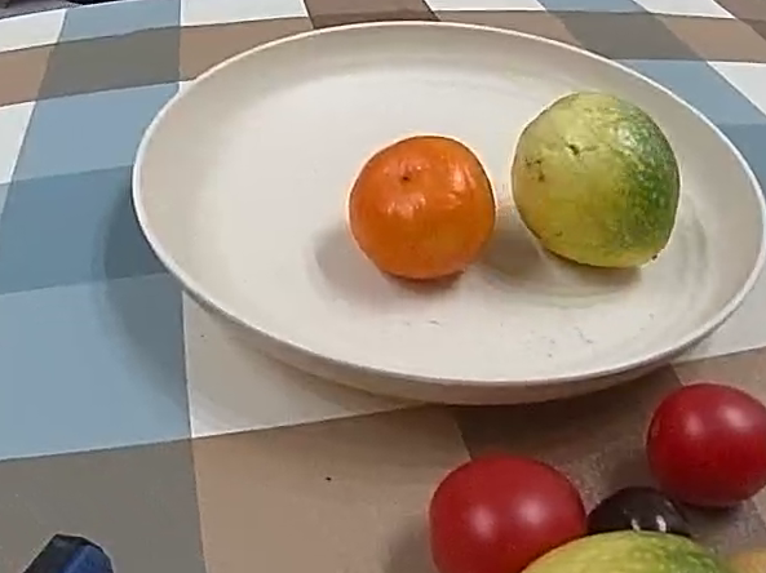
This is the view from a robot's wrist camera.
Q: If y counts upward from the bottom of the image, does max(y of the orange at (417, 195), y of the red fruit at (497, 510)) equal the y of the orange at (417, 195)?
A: yes
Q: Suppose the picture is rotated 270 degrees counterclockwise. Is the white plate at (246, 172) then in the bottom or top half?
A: top
